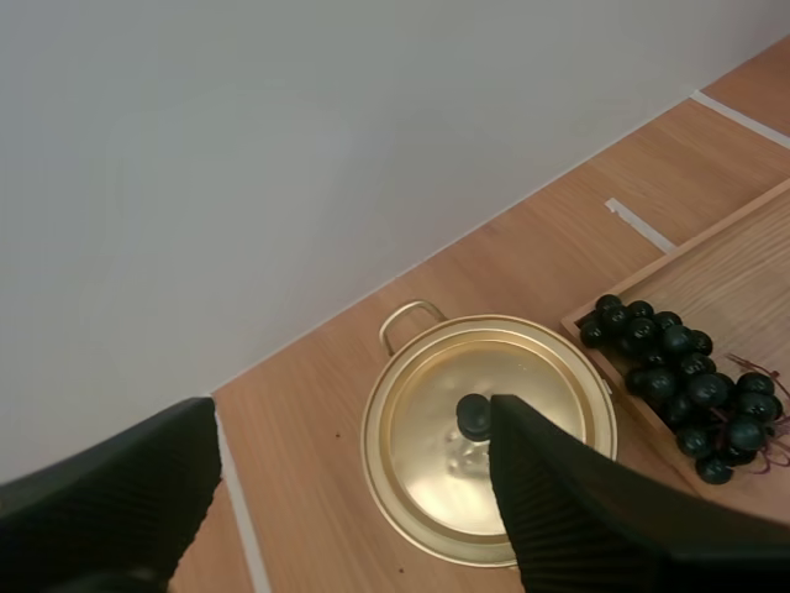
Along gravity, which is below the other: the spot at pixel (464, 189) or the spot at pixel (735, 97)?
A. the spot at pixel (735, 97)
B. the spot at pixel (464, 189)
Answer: A
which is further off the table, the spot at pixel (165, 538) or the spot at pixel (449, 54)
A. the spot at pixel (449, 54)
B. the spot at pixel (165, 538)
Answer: B
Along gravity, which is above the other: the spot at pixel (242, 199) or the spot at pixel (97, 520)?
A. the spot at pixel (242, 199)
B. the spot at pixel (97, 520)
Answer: B
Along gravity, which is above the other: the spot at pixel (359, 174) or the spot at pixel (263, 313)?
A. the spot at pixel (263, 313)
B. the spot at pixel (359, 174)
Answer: B
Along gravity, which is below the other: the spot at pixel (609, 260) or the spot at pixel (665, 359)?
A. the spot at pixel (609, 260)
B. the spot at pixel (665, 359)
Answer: A
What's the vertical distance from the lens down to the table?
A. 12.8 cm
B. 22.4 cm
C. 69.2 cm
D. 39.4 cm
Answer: D
